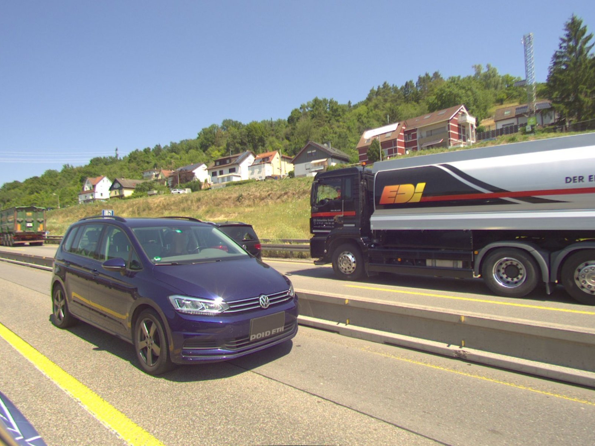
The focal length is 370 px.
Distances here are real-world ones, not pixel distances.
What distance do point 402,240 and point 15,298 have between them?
28.8ft

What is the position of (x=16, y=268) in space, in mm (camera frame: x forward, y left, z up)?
(14991, 11353, -1791)

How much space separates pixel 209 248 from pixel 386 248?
5.32 m

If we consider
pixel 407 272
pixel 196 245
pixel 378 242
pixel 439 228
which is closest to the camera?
pixel 196 245

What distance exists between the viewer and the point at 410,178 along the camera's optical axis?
8.72 m

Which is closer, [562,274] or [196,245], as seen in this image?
[196,245]

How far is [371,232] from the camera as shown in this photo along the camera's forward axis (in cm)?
949

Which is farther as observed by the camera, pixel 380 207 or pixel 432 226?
pixel 380 207

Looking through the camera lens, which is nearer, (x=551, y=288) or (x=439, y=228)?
(x=551, y=288)

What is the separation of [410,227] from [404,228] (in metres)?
0.17

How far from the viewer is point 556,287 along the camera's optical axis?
7.06 meters

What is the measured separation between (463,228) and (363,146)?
225ft

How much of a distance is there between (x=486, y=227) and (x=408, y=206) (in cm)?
177

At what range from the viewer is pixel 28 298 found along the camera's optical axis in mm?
8028

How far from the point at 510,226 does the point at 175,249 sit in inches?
248

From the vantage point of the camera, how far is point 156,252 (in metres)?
5.19

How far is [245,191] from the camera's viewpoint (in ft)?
227

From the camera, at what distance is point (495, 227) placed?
7.49m

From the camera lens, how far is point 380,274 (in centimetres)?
925

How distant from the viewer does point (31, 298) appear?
26.5 ft

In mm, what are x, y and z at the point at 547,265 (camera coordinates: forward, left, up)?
(7111, -4803, -782)

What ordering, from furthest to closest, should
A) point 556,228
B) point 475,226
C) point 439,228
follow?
point 439,228 > point 475,226 > point 556,228

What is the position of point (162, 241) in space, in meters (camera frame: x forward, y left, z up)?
(6.47, 2.36, -0.31)
